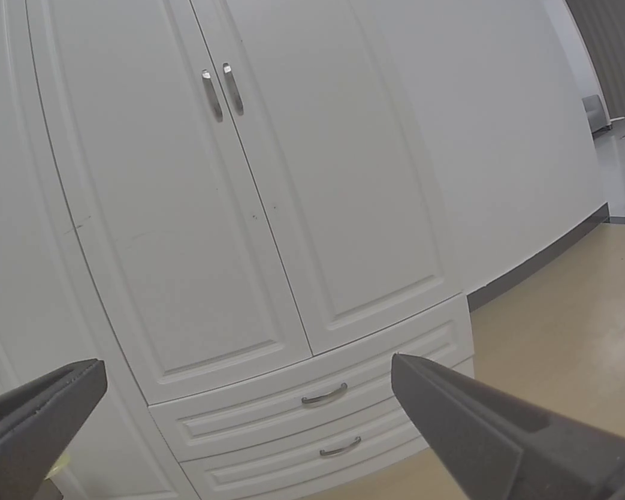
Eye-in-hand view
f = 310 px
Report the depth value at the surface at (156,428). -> Roughly 63.9 cm.
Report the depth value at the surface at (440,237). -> Roughly 72.5 cm.
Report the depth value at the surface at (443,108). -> Roughly 129.4 cm.
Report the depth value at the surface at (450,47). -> Roughly 126.2 cm.
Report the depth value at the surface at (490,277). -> Roughly 147.2 cm.
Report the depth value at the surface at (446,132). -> Roughly 131.3 cm.
